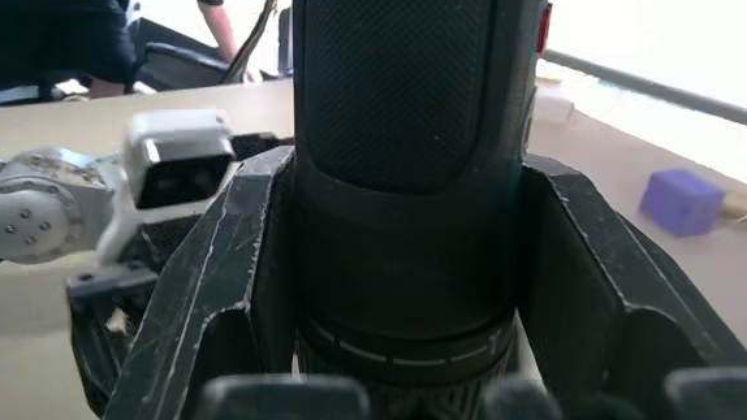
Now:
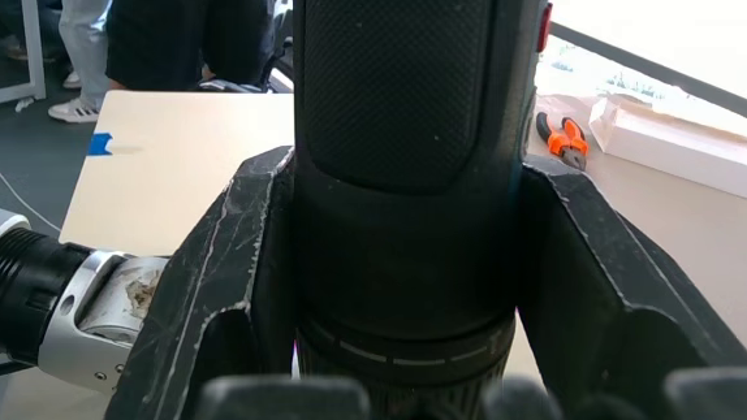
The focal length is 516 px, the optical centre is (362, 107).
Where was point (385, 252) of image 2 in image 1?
on the gripper
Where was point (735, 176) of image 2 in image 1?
[554, 106]
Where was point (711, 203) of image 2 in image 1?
[539, 129]
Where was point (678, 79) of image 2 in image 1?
hidden
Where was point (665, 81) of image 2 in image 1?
hidden
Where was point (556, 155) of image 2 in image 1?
hidden
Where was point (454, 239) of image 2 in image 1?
on the gripper
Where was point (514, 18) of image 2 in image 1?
on the gripper
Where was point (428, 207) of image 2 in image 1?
on the gripper
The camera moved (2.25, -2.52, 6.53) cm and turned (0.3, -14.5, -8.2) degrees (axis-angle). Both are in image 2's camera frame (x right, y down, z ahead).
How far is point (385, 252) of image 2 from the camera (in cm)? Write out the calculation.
In image 1: it moves with the camera, so can't triangulate
Depth by eye: about 7.0 cm
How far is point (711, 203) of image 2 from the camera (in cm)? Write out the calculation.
In image 1: (539, 129)
Lens distortion: small
Corrected for the turn = (539, 129) rotated by (-0.3, 14.5, 8.2) degrees = (696, 173)
Disparity in y = 173 - 203 = -30 px
Pixels from centre = 173 - 107 = 66 px
Depth = (focal length * move down - pixels from centre * move ahead) / disparity = (516 * (-2.52) - 66 * 6.53) / (-30) = (-1300.32 - 430.98) / (-30) = -1731.3 / (-30) = 57.7 cm
